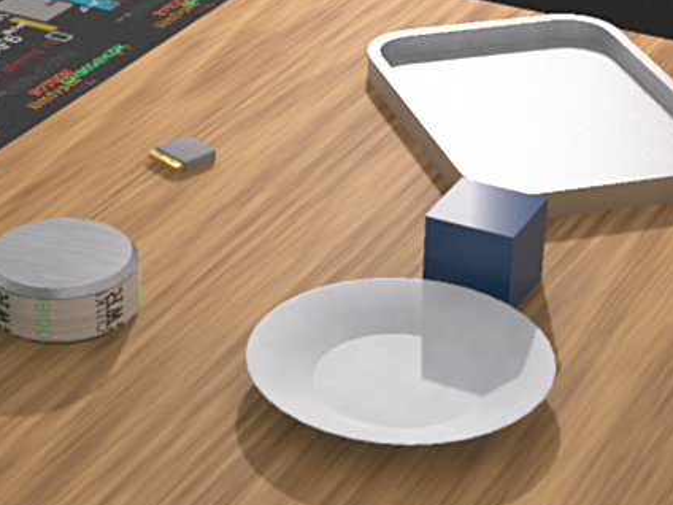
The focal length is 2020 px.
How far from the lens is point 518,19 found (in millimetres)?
1420

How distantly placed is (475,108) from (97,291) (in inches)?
14.34

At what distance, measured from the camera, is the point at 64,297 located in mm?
1051

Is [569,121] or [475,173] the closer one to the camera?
[475,173]

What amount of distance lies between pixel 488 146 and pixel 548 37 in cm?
18.0

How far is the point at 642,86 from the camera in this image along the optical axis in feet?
4.470

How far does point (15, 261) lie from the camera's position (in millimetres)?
1076

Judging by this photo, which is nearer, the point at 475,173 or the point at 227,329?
the point at 227,329

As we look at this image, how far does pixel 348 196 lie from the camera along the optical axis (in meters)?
1.223

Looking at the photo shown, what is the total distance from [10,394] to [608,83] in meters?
0.521

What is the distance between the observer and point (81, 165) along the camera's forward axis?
4.103ft

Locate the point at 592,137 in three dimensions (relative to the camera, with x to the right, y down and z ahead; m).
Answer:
(0.163, -0.073, 1.294)

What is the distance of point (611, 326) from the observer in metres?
1.099

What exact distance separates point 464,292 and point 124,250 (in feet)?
0.606

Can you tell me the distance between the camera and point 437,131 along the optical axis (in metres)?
1.263

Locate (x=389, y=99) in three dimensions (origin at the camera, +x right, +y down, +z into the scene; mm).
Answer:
(35, -101, 1332)
